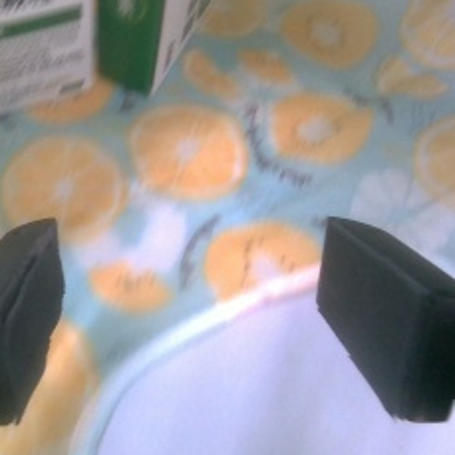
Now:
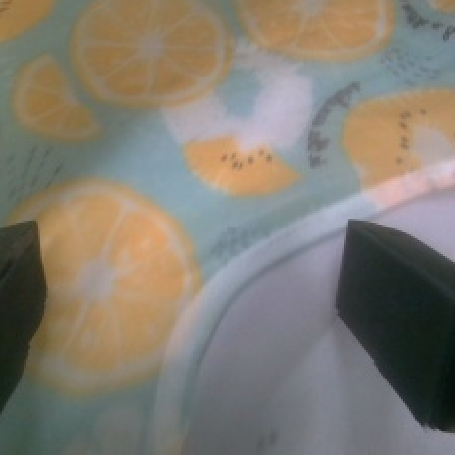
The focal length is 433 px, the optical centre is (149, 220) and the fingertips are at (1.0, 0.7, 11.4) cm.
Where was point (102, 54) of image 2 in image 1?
[25, 197]
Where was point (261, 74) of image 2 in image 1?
[148, 210]
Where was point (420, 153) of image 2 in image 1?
[257, 274]
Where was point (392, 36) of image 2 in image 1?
[245, 176]
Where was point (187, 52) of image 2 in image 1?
[92, 193]
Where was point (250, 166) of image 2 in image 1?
[137, 288]
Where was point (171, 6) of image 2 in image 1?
[80, 155]
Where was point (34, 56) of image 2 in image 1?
out of view
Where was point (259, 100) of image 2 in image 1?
[145, 233]
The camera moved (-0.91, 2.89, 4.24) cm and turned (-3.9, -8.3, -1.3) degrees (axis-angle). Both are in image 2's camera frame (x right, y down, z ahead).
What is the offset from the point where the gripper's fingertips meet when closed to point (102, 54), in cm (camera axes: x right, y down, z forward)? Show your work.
In image 1: (25, 197)
Lens distortion: small
Corrected for the turn = (25, 197) rotated by (3.9, 8.3, 1.3) degrees = (91, 166)
Shift in y = 166 - 54 = 112 px
Pixels from centre = 166 - 220 = -54 px
Depth = (focal length * move down - pixels from centre * move ahead) / shift = (433 * 2.89 - (-54) * 4.24) / 112 = (1251.37 - (-228.96)) / 112 = 1480.33 / 112 = 13.2 cm
Right of the camera = (x - centre x) * depth / focal length = (102 - 149) * 13.2 / 433 = -1.4 cm
Down from the camera = (y - centre y) * depth / focal length = (54 - 220) * 13.2 / 433 = -5.1 cm
Offset = (right, down, depth) - fingertips = (-1.4, -5.1, 13.2) - (1.0, 0.7, 11.4) = (-2.4, -5.8, 1.8) cm
Between the fingers? no
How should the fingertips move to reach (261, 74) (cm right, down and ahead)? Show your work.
In image 1: (148, 210)
Lens distortion: small
Corrected for the turn = (148, 210) rotated by (3.9, 8.3, 1.3) degrees = (212, 181)
Shift in y = 181 - 74 = 107 px
Pixels from centre = 181 - 220 = -39 px
Depth = (focal length * move down - pixels from centre * move ahead) / shift = (433 * 2.89 - (-39) * 4.24) / 107 = (1251.37 - (-165.36)) / 107 = 1416.73 / 107 = 13.2 cm
Right of the camera = (x - centre x) * depth / focal length = (261 - 149) * 13.2 / 433 = 3.4 cm
Down from the camera = (y - centre y) * depth / focal length = (74 - 220) * 13.2 / 433 = -4.5 cm
Offset = (right, down, depth) - fingertips = (3.4, -4.5, 13.2) - (1.0, 0.7, 11.4) = (2.4, -5.2, 1.8) cm
Between the fingers? no
